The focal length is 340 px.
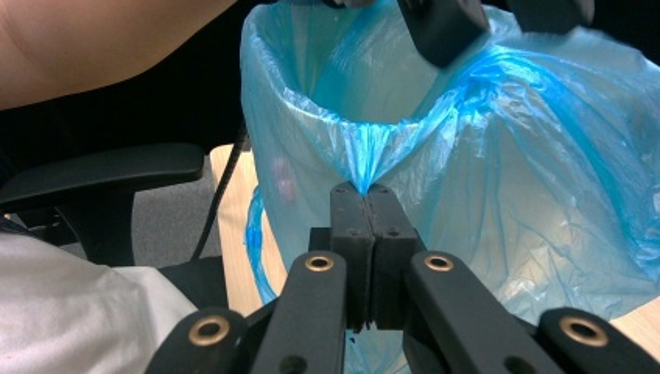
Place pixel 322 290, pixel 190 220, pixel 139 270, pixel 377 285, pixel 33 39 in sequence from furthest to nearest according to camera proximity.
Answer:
pixel 190 220
pixel 139 270
pixel 33 39
pixel 377 285
pixel 322 290

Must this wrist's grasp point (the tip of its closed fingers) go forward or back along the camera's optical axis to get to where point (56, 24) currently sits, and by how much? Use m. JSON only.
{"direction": "forward", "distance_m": 0.154}

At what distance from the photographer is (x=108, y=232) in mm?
522

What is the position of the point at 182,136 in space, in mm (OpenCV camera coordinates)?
(-556, -190, 1283)

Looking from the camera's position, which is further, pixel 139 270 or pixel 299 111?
pixel 139 270

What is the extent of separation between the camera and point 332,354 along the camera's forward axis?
0.169 ft

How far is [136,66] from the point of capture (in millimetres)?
311

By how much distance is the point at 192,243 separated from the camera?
1254mm

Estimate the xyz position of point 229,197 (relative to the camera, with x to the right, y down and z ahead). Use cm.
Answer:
(-15.5, 1.7, 52.7)

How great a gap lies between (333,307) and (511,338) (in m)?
0.029

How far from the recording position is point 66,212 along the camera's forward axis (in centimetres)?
48.6

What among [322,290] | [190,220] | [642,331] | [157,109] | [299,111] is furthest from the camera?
[190,220]

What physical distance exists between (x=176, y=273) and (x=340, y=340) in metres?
0.523

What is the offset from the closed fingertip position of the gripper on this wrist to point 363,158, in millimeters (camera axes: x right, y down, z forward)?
(4, -17, 10)

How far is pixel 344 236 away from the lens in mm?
83

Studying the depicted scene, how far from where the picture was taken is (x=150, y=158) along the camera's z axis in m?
0.487

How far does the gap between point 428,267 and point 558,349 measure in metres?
0.026

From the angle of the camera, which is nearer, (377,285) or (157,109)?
(377,285)

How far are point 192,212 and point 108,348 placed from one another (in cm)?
113.3

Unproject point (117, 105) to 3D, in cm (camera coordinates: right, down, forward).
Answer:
(-72.4, -27.8, 114.9)

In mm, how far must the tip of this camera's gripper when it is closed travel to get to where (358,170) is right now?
15

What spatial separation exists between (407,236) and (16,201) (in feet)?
1.814

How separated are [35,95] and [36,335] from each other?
0.684 feet

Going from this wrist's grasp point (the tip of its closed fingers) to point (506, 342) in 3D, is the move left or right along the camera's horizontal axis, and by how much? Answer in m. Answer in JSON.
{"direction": "right", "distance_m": 0.019}

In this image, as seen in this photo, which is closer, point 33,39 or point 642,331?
point 33,39

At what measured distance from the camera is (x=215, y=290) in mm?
479

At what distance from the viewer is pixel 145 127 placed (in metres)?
1.223
